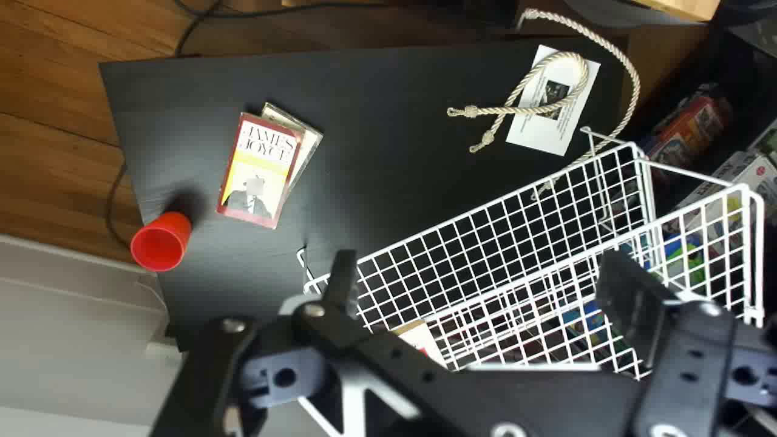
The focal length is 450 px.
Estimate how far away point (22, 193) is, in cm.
124.9
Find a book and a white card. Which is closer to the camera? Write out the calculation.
Book: at (265, 149), depth ≈ 74.9 cm
White card: at (541, 132), depth ≈ 84.1 cm
Depths: 74.9 < 84.1
Closer to the camera: book
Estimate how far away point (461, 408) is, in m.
0.074
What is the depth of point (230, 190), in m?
0.768
